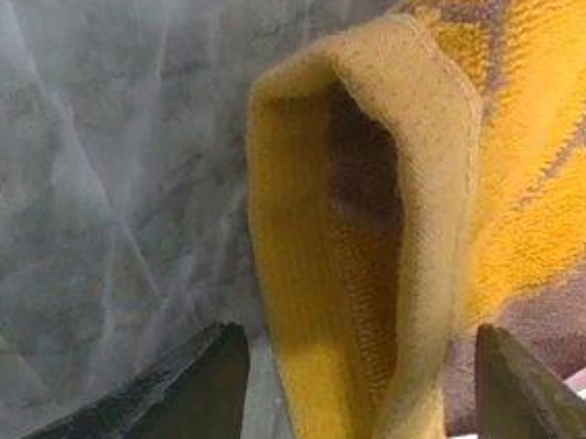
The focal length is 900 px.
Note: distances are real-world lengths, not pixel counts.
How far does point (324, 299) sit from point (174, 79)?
4.3 centimetres

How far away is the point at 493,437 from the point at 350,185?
4.8cm

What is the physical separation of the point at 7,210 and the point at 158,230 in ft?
0.07

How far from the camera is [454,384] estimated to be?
0.17 meters

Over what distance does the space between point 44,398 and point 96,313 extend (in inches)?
0.61

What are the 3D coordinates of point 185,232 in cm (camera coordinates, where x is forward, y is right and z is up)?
(14.6, -1.7, -0.2)

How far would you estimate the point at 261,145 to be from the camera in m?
0.14

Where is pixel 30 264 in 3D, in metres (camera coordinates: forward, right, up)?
(0.137, -0.038, -0.007)

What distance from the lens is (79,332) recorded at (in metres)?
0.14

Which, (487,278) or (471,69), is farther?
(487,278)

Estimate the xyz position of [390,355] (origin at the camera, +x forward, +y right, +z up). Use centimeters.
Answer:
(15.2, 1.7, -2.3)

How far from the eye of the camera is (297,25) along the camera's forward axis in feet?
0.48

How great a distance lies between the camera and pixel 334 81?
13.3 centimetres

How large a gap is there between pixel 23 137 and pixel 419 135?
0.06 m

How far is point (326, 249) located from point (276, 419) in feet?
0.12

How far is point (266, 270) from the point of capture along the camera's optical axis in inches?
5.86

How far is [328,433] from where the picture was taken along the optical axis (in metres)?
0.16

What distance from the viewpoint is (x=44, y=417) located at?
0.473 ft

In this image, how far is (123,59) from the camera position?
135mm

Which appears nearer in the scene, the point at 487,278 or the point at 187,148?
the point at 187,148
